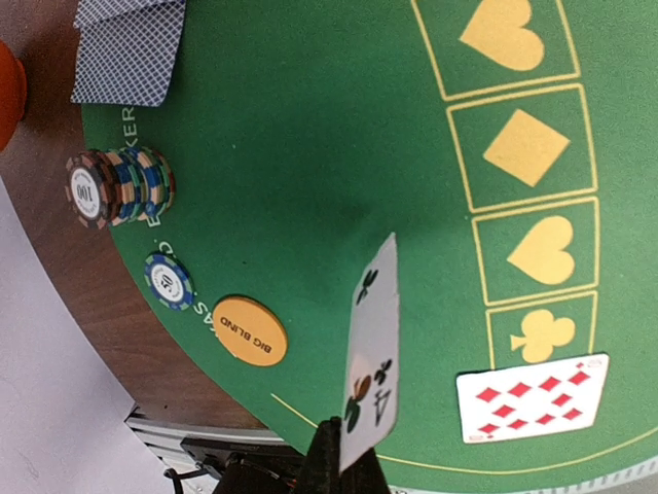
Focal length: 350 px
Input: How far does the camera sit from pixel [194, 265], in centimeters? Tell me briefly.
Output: The estimated depth of pixel [194, 265] from the camera is 18.5 cm.
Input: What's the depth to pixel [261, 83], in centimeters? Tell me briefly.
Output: The camera sees pixel [261, 83] at a depth of 13.0 cm.
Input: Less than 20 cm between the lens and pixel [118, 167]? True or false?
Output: true
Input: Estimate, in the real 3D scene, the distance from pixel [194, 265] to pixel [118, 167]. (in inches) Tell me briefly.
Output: The segment joining pixel [194, 265] and pixel [118, 167] has a length of 2.8 in.
